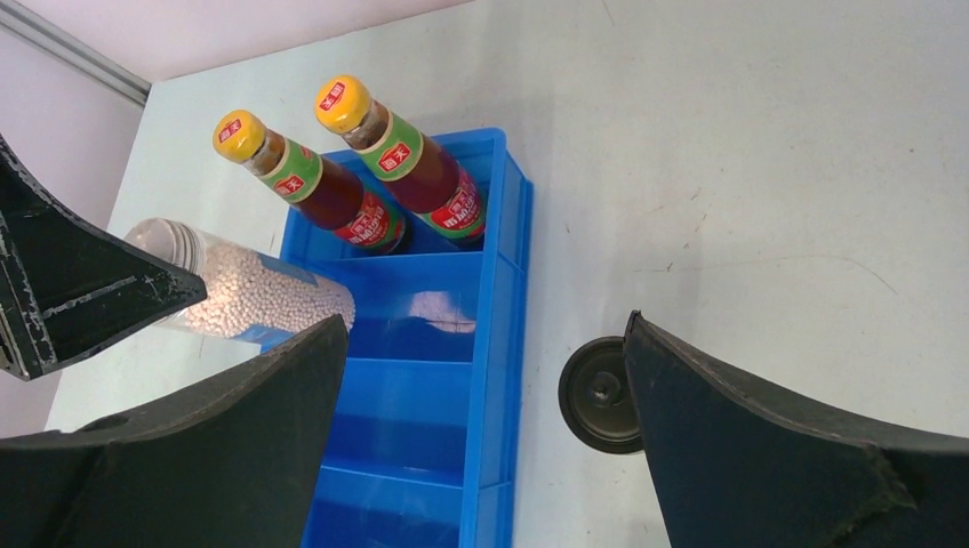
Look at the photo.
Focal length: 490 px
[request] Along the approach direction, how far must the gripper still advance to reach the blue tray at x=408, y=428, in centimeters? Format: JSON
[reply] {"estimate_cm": 7.8}
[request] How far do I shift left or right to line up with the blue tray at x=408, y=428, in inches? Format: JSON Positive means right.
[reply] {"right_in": -2.6}
